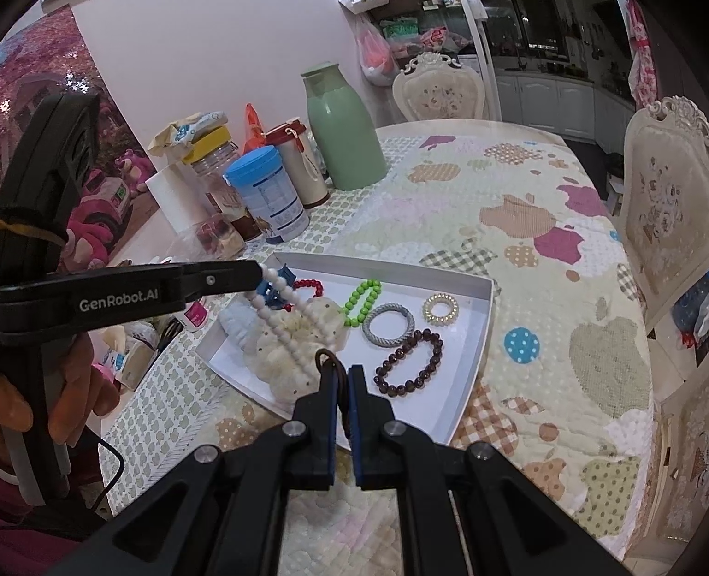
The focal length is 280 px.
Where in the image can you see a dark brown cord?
(327,355)

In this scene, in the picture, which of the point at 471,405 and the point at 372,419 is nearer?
the point at 372,419

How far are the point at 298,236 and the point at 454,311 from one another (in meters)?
0.337

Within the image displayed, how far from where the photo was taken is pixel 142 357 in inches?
15.68

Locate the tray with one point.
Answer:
(485, 302)

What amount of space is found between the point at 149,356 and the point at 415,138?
855 mm

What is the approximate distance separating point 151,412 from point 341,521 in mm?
336

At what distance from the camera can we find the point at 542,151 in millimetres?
509

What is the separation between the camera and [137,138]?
16.36 inches

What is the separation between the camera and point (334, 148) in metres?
0.530

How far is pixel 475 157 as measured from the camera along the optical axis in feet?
1.820

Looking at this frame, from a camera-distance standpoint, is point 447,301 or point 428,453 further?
point 447,301

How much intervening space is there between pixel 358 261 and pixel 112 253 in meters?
0.510

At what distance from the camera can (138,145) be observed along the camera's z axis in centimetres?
42.6

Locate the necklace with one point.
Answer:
(280, 333)

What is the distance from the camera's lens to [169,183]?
46.4 centimetres

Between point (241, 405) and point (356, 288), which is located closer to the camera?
point (241, 405)

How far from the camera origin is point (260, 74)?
66.4cm

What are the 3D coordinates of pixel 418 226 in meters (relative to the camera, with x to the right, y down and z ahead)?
(0.102, -0.098, 0.433)

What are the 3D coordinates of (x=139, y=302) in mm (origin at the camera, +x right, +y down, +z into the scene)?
(-77, 5, 80)
